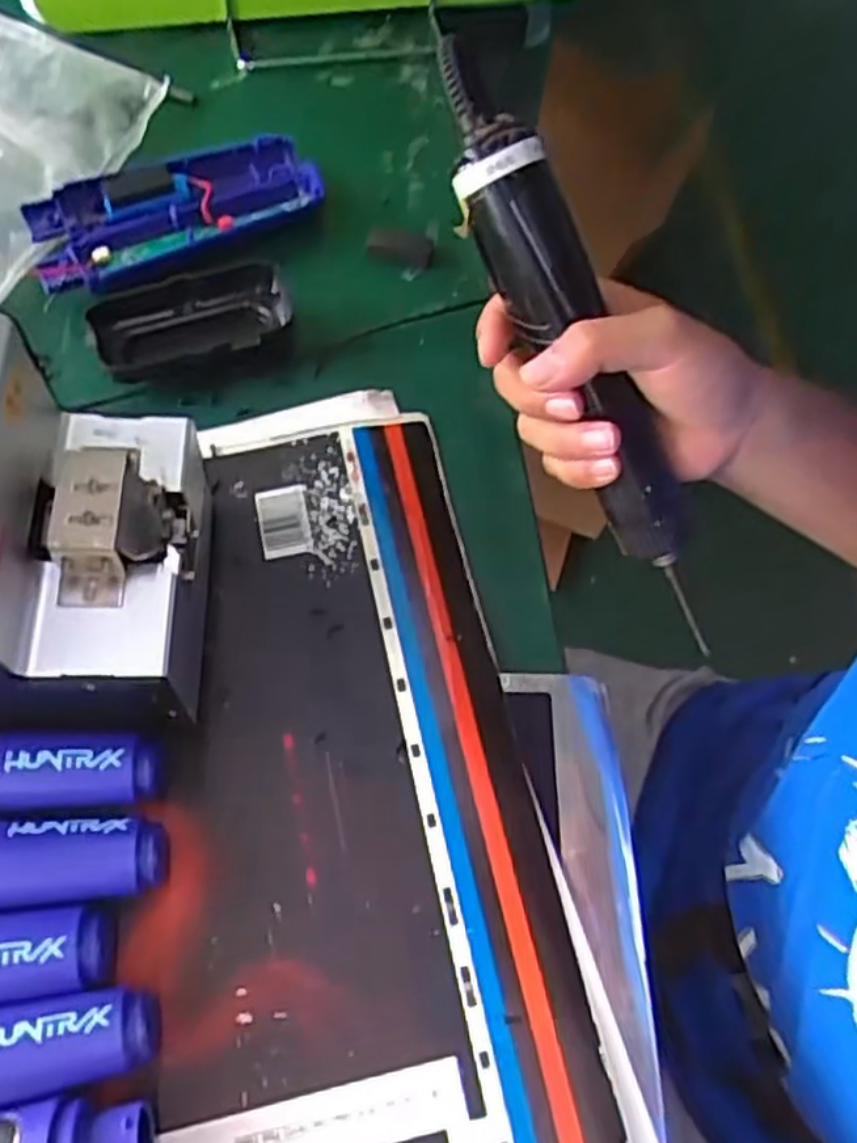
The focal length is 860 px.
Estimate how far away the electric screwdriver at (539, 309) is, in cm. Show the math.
Opposite edges: (447, 38), (707, 659)
Actual span across the view ≈ 29.3 cm
Apparent span = sqrt((707 - 447)^2 + (659 - 38)^2) = 673 px
Depth = focal length * actual span / apparent span = 860 * 29.3 / 673 = 37.4 cm
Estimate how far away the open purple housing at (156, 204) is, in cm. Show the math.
Opposite edges: (36, 268), (325, 188)
Actual span across the view ≈ 17.9 cm
Apparent span = sqrt((325 - 36)^2 + (268 - 188)^2) = 300 px
Depth = focal length * actual span / apparent span = 860 * 17.9 / 300 = 51.3 cm
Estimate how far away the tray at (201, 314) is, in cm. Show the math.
Opposite edges: (96, 347), (287, 290)
Actual span across the view ≈ 11.4 cm
Apparent span = sqrt((287 - 96)^2 + (347 - 290)^2) = 199 px
Depth = focal length * actual span / apparent span = 860 * 11.4 / 199 = 49.3 cm
